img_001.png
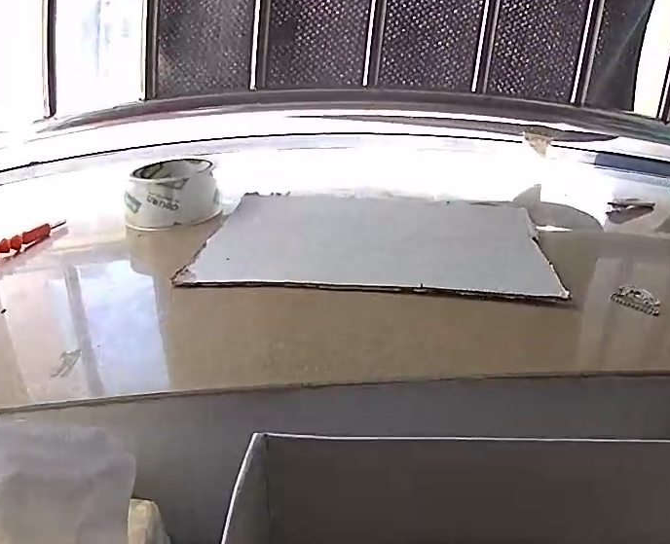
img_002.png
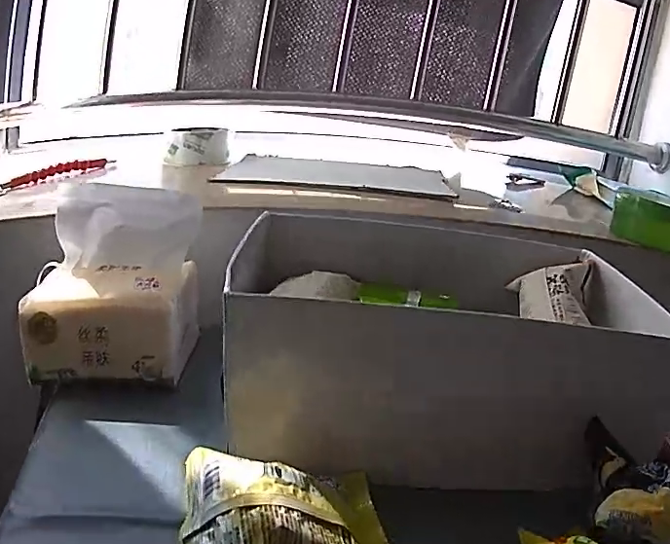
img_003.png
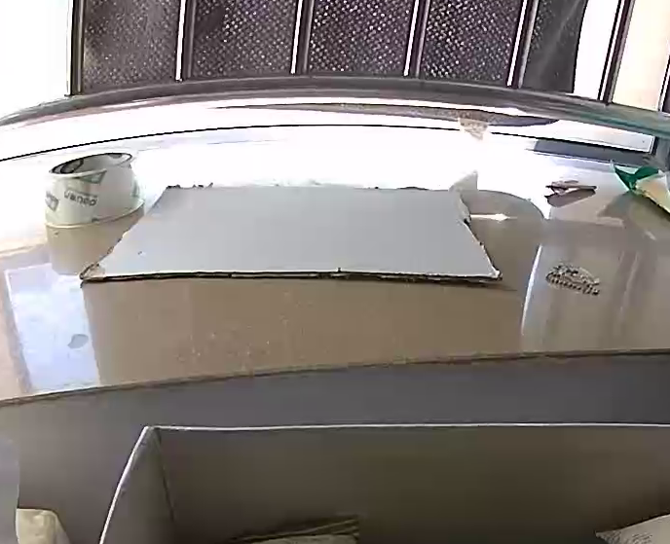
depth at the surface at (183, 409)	11.0 inches
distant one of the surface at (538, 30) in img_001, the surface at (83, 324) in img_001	the surface at (538, 30) in img_001
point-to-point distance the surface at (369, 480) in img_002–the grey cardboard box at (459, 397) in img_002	3.1 inches
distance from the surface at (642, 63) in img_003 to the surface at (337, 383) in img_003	28.9 inches
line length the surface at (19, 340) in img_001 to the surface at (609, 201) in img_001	23.9 inches
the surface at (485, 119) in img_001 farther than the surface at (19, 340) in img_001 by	12.9 inches
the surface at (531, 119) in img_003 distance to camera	28.4 inches
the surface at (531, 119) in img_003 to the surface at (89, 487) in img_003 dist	25.6 inches
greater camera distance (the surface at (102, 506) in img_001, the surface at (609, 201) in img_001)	the surface at (609, 201) in img_001
